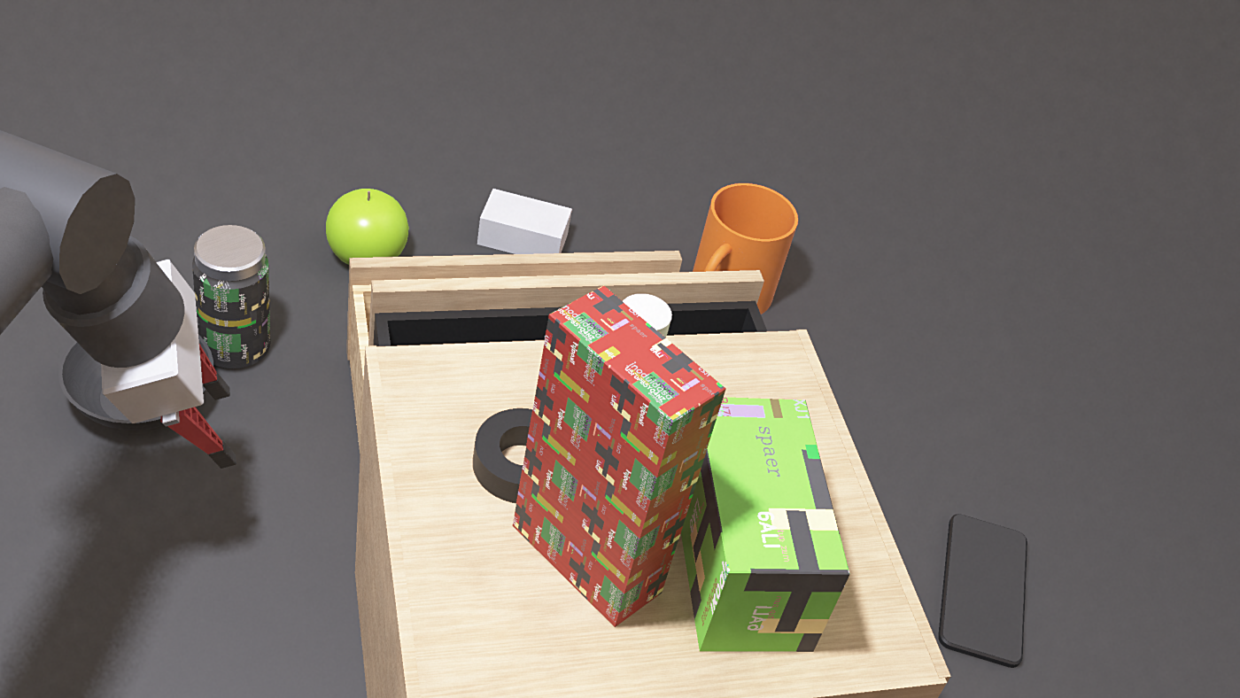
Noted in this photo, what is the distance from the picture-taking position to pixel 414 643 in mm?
775

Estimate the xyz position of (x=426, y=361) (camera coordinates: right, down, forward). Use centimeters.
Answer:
(-12.8, 0.9, 92.5)

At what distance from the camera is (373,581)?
0.936 meters

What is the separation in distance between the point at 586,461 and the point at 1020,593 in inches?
23.09

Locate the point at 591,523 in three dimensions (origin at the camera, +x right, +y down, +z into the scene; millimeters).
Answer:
(-16, 97, 773)

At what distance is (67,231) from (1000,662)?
78.5cm

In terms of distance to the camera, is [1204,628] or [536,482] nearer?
[536,482]

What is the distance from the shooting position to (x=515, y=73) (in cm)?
161.8

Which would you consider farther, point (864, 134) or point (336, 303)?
point (864, 134)

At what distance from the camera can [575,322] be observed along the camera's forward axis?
0.713 m

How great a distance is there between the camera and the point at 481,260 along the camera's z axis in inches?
47.34

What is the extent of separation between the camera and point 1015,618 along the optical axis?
1169 mm

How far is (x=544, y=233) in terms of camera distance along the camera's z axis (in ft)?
4.507

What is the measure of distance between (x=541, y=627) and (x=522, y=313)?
11.40 inches

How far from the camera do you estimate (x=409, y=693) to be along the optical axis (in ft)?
2.469

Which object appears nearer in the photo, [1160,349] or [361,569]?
[361,569]

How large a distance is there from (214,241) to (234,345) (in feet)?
0.312
